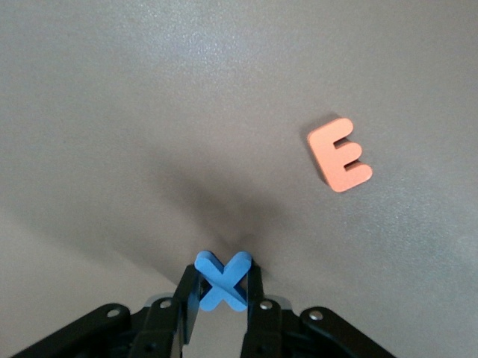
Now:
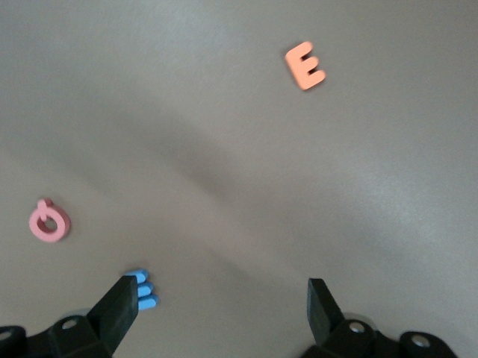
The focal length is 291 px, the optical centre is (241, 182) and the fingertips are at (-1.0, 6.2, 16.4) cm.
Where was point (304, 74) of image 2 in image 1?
[338, 168]
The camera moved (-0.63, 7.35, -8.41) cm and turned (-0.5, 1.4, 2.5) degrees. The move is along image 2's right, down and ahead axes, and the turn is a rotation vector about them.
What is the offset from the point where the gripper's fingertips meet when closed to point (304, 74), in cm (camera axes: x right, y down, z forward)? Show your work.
Match in image 1: (338, 168)
Lens distortion: small
Corrected for the turn = (338, 168) rotated by (0.5, -1.4, -2.5) degrees = (329, 162)
Disparity in y = 162 - 74 = 88 px
Pixels from centre = 162 - 182 = -20 px
Depth = (focal length · move down - pixels from centre · move ahead) / disparity = (291 · 7.35 - (-20) · (-8.41)) / 88 = (2138.85 - 168.2) / 88 = 1970.65 / 88 = 22.4 cm
Right of the camera = (x - centre x) · depth / focal length = (304 - 241) · 22.4 / 291 = 4.8 cm
Down from the camera = (y - centre y) · depth / focal length = (74 - 182) · 22.4 / 291 = -8.3 cm
Offset = (right, down, depth) - fingertips = (4.8, -8.3, 22.4) - (-1.0, 6.2, 16.4) = (5.8, -14.5, 6.0) cm
Between the fingers? no
